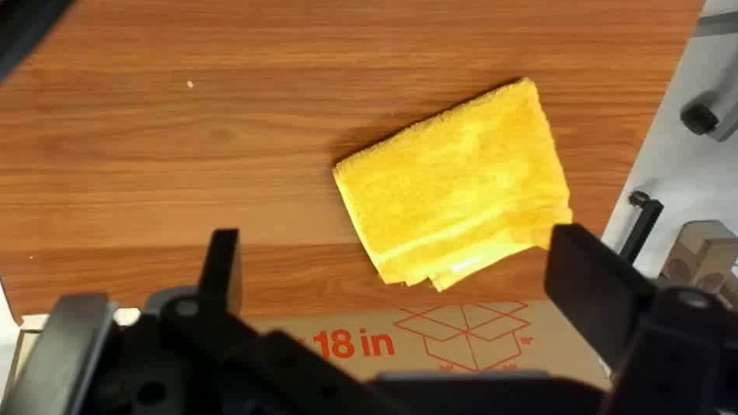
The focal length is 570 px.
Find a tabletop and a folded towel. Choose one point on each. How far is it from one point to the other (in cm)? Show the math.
Tabletop: at (129, 165), depth ≈ 48.7 cm
Folded towel: at (460, 185), depth ≈ 50.7 cm
Difference in the image plane ≈ 29.0 cm
Depth difference = 50.7 - 48.7 = 2.0 cm
Straight-line distance = √(difference in the image plane² + depth difference²) = √(29.0² + 2.0²) = 29.1 cm
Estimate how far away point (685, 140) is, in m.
1.28
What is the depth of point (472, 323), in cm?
60.2
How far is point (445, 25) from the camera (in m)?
0.44
